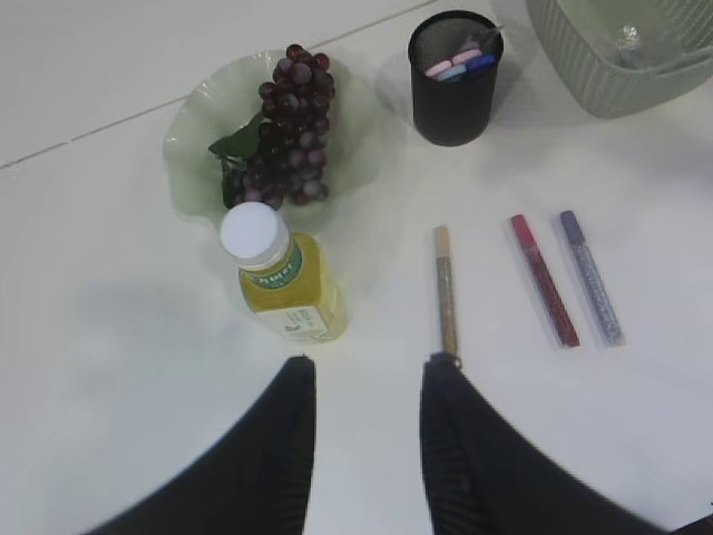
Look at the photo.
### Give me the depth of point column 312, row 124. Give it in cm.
52.8

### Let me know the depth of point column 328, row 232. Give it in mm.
550

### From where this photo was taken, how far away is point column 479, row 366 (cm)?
48.2

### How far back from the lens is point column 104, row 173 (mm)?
612

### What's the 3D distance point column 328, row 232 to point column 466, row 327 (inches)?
6.5

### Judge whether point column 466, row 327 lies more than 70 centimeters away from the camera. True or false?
false

